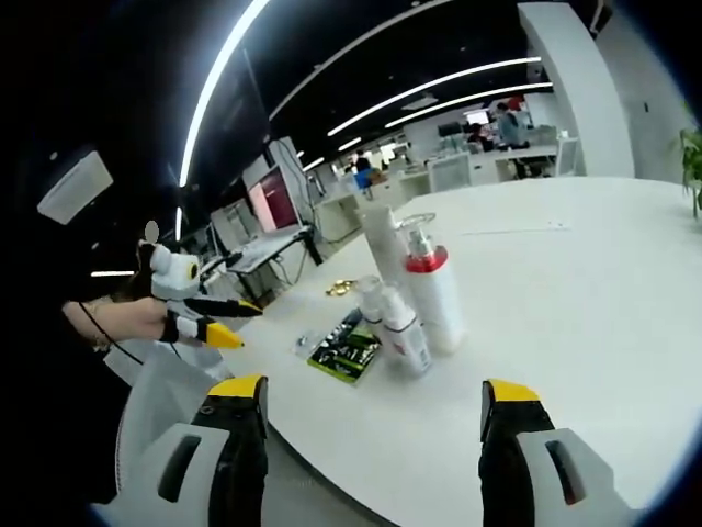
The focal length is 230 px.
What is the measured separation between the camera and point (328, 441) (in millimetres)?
203

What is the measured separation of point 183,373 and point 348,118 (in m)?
5.539

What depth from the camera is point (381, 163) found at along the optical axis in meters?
5.110

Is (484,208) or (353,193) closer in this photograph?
(484,208)

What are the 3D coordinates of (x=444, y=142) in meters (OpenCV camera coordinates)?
(1.801, -2.949, 4.374)

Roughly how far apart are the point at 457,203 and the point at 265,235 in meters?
0.812

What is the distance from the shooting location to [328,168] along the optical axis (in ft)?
16.973

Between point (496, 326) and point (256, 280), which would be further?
point (256, 280)

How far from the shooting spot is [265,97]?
263.6 centimetres

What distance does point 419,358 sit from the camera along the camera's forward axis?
23.3 centimetres

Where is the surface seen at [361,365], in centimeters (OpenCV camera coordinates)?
(-0.4, 12.4, 29.7)

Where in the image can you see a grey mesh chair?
[165,406]

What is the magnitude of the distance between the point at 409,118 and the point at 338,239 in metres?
3.565

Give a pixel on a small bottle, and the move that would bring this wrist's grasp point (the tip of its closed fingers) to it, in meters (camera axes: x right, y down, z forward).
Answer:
[402,327], offset (0.025, -0.003, 0.088)

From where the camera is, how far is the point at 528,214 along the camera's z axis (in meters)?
0.502

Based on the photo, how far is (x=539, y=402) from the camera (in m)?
0.068

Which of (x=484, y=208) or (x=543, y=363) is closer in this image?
(x=543, y=363)

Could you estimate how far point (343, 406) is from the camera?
0.801 ft

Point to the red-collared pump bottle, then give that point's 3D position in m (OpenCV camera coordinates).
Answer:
(434, 294), at (0.070, 0.021, 0.224)

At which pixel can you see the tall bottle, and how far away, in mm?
(383, 247), 248 mm

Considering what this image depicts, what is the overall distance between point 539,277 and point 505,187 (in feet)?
2.350
